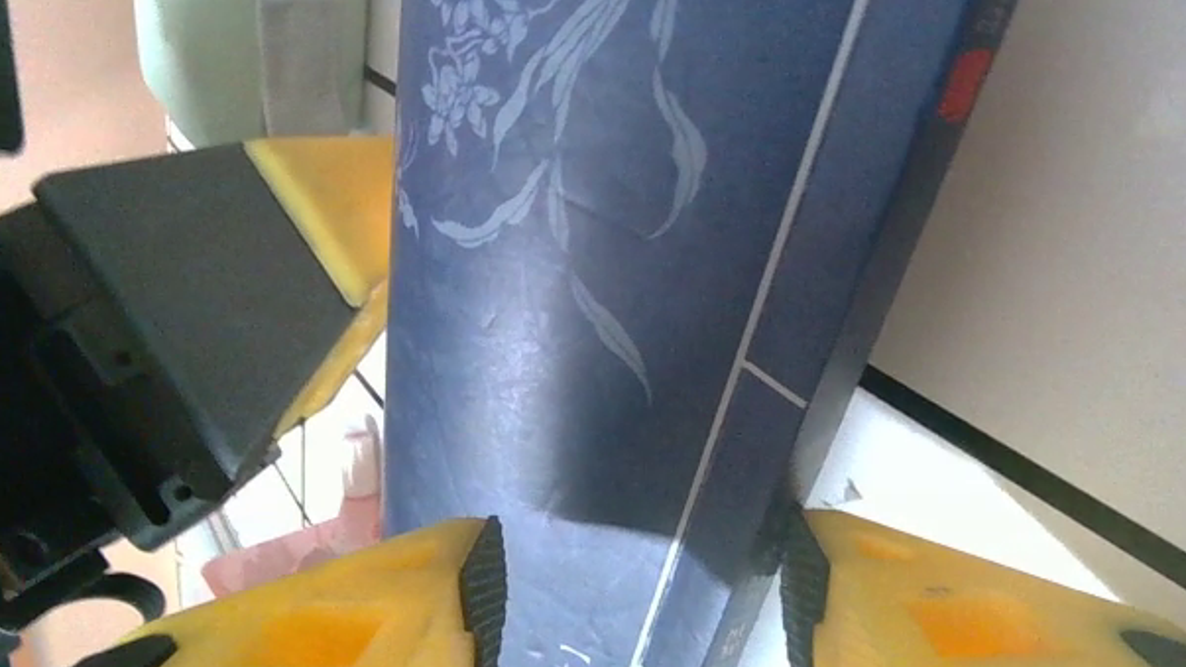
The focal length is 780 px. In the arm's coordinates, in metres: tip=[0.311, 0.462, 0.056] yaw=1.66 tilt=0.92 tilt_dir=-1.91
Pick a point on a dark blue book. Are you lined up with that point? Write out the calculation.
Dark blue book: pixel (644, 183)
Spot straight below the gripper: (687, 534)
Error right in the picture ~ 0.001 m
Error up in the picture ~ 0.045 m
Picture right, in the arm's axes = (cos(yaw), sin(yaw)) = (cos(1.66), sin(1.66)) = (-0.089, 0.996)
Picture up, in the arm's axes = (-sin(yaw), cos(yaw)) = (-0.996, -0.089)
Move = error right * picture right + error up * picture up = 0.001 * (-0.089, 0.996) + 0.045 * (-0.996, -0.089) = (-0.045, -0.003) m
New position = tip + move = (0.311, 0.462) + (-0.045, -0.003) = (0.266, 0.459) m
Length of the move = sqrt((-0.045)**2 + (-0.003)**2) = 0.045 m
Lined up (within 0.02 m)? 0.045 >= 0.02, so no
